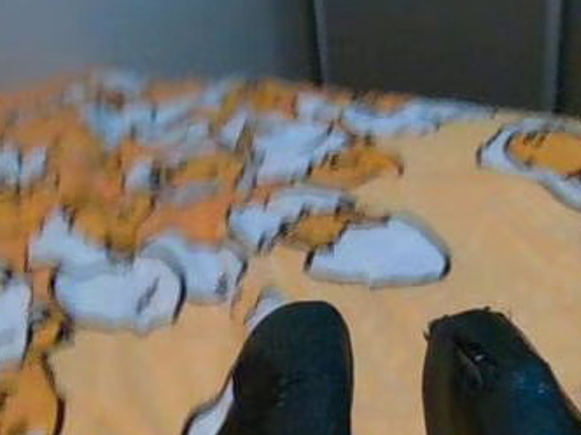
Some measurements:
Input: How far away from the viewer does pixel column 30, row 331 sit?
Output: about 21.2 inches
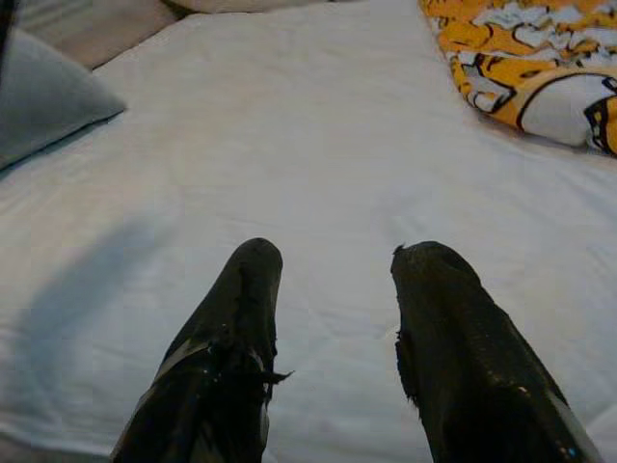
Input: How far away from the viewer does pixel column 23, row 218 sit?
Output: about 16.4 inches
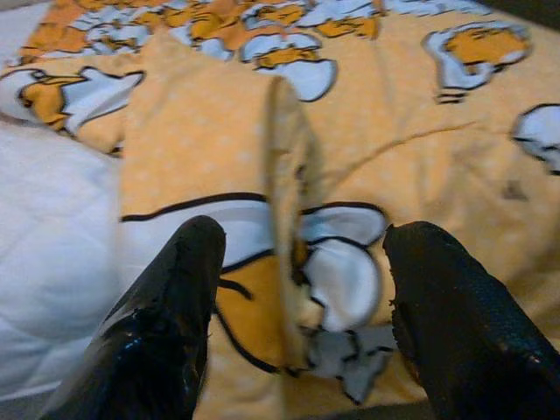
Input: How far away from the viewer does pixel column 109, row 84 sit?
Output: about 19.0 inches
